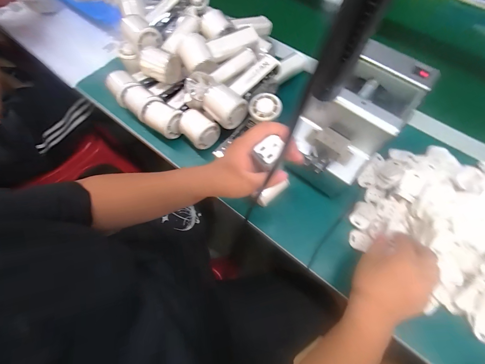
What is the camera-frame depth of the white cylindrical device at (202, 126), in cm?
41.4
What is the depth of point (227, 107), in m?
0.356
